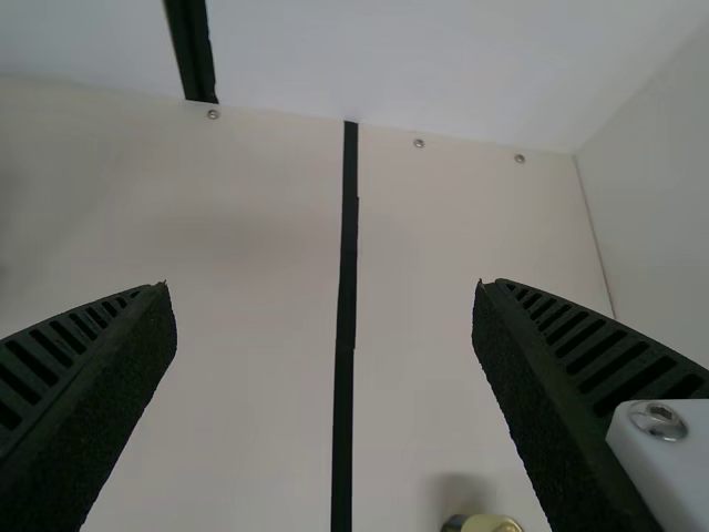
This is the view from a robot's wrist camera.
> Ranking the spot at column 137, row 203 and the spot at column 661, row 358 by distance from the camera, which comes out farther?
spot at column 137, row 203
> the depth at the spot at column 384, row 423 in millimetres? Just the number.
401
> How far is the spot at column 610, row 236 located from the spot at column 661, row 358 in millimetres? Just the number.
518
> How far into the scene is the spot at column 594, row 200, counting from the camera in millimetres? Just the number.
557
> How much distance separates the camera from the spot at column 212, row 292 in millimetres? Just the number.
426
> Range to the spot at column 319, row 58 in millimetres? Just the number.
473
